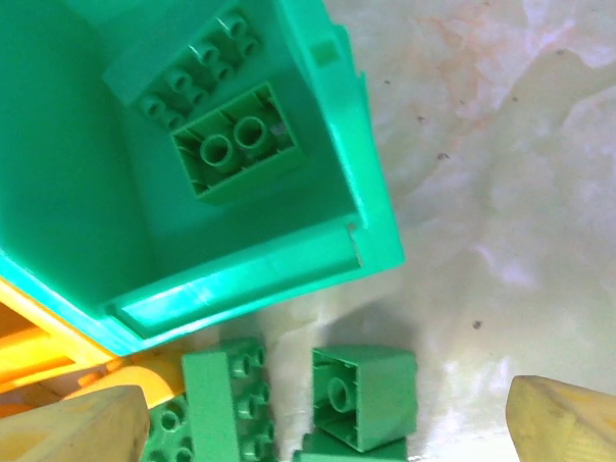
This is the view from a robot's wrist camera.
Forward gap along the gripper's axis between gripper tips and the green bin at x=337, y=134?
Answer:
3.7 cm
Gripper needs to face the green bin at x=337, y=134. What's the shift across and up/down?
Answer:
0.3 cm right, then 5.5 cm up
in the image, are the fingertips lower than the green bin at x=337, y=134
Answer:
yes
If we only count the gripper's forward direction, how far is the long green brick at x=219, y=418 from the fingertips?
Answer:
4.0 cm
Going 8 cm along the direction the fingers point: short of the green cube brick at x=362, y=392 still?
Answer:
no
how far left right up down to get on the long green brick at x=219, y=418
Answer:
4.0 cm left, then 5.1 cm down
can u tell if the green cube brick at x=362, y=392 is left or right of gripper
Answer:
right
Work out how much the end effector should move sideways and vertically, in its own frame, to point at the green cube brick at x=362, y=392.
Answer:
1.4 cm right, then 3.5 cm down
